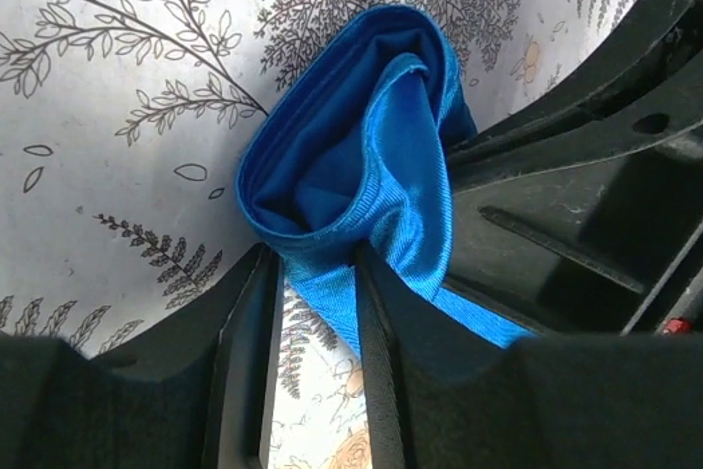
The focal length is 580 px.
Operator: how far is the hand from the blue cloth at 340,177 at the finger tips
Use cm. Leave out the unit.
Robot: 2
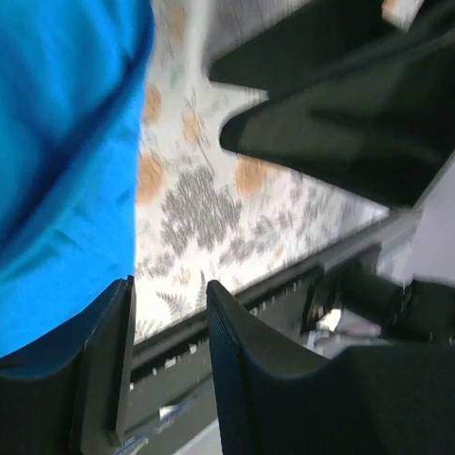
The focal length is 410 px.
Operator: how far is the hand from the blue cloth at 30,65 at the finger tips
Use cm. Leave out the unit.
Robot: 9
